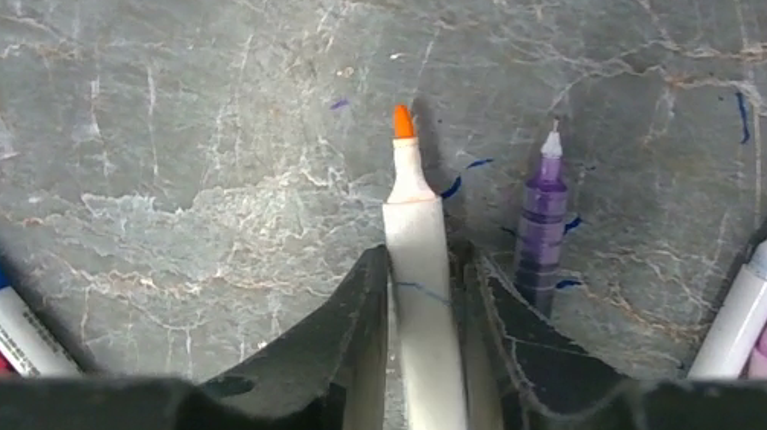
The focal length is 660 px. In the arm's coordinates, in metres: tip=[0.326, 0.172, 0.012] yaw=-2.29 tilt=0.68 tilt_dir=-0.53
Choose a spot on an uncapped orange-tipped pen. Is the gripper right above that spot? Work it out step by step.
Uncapped orange-tipped pen: pixel (409, 186)
Spot straight below the gripper: (427, 260)
Offset right in the picture ≈ -0.002 m
Offset up in the picture ≈ 0.018 m
Picture right, in the arm's axes = (cos(yaw), sin(yaw)) = (cos(-2.29), sin(-2.29)) = (-0.659, -0.752)
Picture up, in the arm's axes = (-sin(yaw), cos(yaw)) = (0.752, -0.659)
Move = offset right × picture right + offset up × picture up = -0.002 × (-0.659, -0.752) + 0.018 × (0.752, -0.659) = (0.015, -0.010) m
New position = tip + move = (0.326, 0.172) + (0.015, -0.010) = (0.341, 0.162) m
Length of the move = √(0.015² + (-0.010)²) = 0.018 m
Lined up (within 0.02 m)? 0.018 < 0.02, so yes
